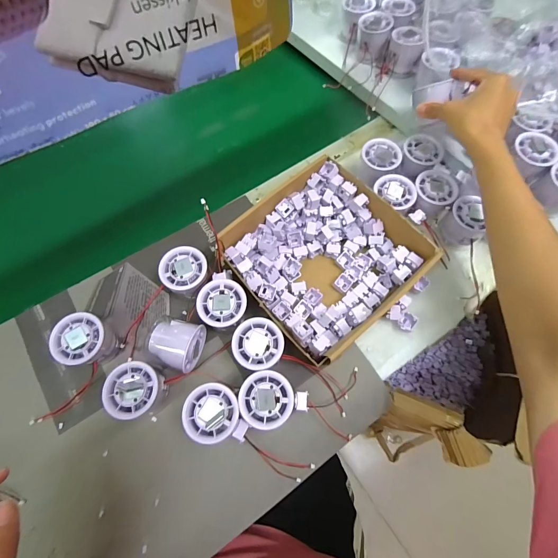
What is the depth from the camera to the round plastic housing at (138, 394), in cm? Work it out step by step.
Edge pixels: (101, 393), (166, 393)
Real size parallel to the image plane ≈ 7.6 cm
Size in the image = 166 - 101 = 65 px
Focal length ≈ 310 px
Distance = focal length * real size / size in the image = 310 * 7.6 / 65 = 36.2 cm
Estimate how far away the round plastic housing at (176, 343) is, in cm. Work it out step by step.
Edge pixels: (149, 334), (202, 352)
Real size parallel to the image plane ≈ 6.8 cm
Size in the image = sqrt((202 - 149)^2 + (352 - 334)^2) = 56 px
Distance = focal length * real size / size in the image = 310 * 6.8 / 56 = 37.6 cm
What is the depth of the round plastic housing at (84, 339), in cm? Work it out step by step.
Edge pixels: (48, 343), (120, 343)
Real size parallel to the image plane ≈ 8.9 cm
Size in the image = 120 - 48 = 72 px
Distance = focal length * real size / size in the image = 310 * 8.9 / 72 = 38.3 cm
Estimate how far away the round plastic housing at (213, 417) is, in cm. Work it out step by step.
Edge pixels: (210, 382), (210, 445)
Real size parallel to the image plane ≈ 7.1 cm
Size in the image = 445 - 382 = 63 px
Distance = focal length * real size / size in the image = 310 * 7.1 / 63 = 34.9 cm
